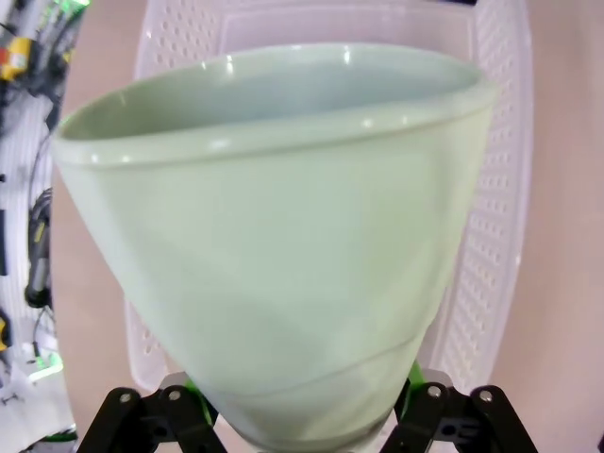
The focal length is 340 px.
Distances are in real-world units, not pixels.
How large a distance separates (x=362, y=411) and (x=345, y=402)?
0.46 inches

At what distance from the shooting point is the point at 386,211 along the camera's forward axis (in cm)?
5.0

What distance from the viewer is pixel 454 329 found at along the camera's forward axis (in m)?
0.217

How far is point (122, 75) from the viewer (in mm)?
264

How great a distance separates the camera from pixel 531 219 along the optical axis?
196mm

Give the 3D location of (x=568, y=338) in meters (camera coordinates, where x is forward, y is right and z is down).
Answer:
(0.192, 0.196, 0.073)

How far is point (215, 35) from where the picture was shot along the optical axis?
0.230 metres

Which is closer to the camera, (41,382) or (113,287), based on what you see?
(113,287)

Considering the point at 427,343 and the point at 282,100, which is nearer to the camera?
the point at 282,100

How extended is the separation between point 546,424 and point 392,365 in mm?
244

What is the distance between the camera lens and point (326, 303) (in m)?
0.059

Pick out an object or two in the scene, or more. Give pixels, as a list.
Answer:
- basket (491, 189)

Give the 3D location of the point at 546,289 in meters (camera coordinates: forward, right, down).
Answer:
(0.196, 0.170, 0.035)

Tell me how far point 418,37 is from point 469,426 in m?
0.233

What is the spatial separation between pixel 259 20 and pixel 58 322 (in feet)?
1.242

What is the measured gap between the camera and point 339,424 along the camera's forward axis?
0.296 feet

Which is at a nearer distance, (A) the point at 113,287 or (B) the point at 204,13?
(B) the point at 204,13

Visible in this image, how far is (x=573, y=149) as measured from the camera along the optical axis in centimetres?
18.1
